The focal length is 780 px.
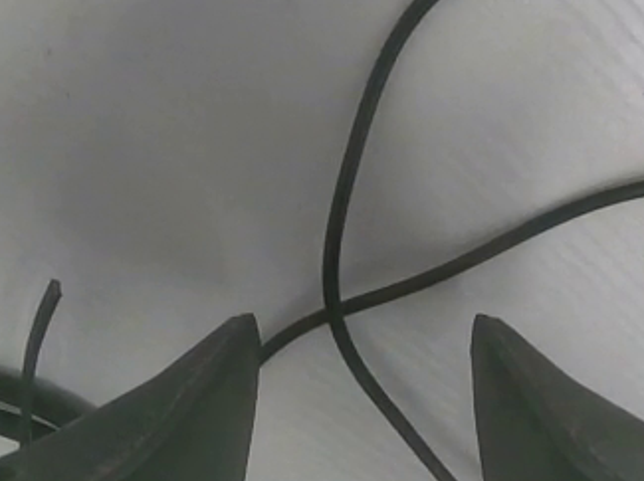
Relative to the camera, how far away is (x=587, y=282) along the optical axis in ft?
0.512

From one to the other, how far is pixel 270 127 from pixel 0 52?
51 millimetres

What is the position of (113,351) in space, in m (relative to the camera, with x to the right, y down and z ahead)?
(-0.045, 0.024, 0.172)

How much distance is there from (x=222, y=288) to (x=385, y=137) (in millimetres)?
47

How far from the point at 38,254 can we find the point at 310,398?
66mm

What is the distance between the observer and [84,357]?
0.173m

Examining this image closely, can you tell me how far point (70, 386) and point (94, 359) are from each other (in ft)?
0.033

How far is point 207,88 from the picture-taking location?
14.4 centimetres

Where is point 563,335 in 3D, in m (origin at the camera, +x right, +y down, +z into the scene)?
(0.052, 0.020, 0.162)

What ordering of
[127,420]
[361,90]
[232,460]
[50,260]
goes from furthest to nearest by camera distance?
[50,260]
[361,90]
[232,460]
[127,420]

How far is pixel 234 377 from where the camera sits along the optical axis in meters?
0.123

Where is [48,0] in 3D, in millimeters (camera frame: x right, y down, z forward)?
(-48, -42, 140)

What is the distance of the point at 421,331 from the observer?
0.538ft

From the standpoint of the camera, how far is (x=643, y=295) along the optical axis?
6.16 inches

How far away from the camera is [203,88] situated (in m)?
0.145

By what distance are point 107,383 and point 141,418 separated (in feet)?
0.285

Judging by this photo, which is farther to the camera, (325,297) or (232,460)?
(325,297)

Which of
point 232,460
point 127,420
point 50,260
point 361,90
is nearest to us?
point 127,420

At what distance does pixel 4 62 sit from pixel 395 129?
2.87 inches

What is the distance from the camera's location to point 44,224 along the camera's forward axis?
0.160 m

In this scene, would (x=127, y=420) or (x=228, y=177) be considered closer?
(x=127, y=420)

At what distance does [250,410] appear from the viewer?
0.139m

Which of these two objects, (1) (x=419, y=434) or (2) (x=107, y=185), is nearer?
(2) (x=107, y=185)
